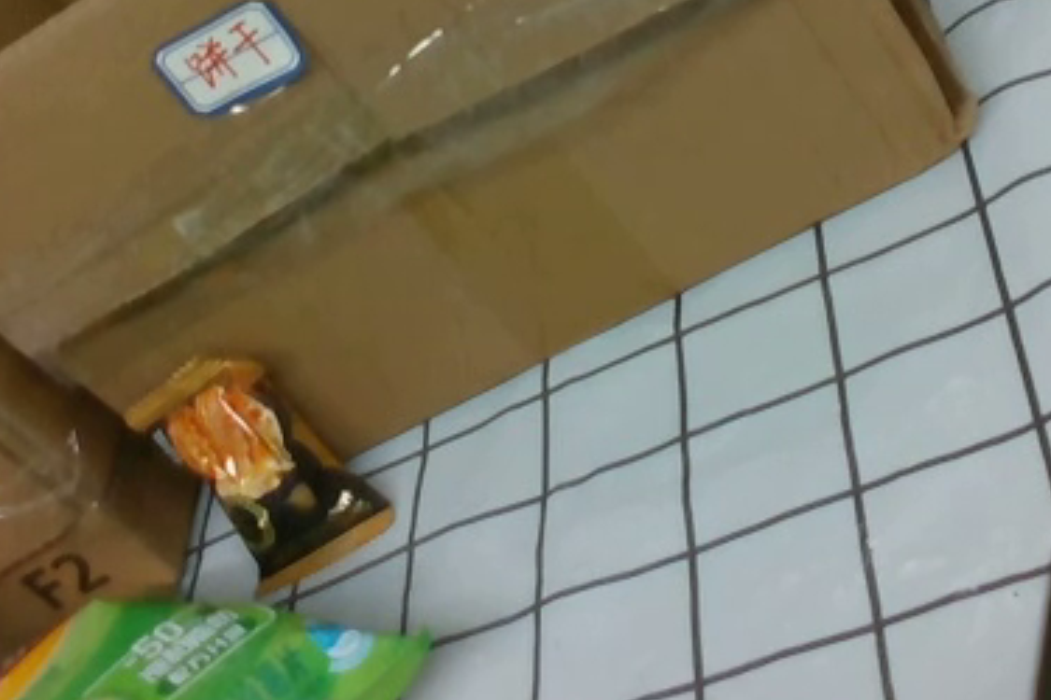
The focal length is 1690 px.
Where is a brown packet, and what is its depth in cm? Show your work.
Pixel: (301, 508)
Edges: (185, 365), (334, 562)
Span in the image = √((334 - 185)² + (562 - 365)²) = 247 px
Physical span ≈ 7.8 cm
Distance = focal length · physical span / span in the image = 1690 · 7.8 / 247 = 53.4 cm
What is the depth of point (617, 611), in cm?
45.3
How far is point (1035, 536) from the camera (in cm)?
39.4
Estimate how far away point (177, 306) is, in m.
0.51
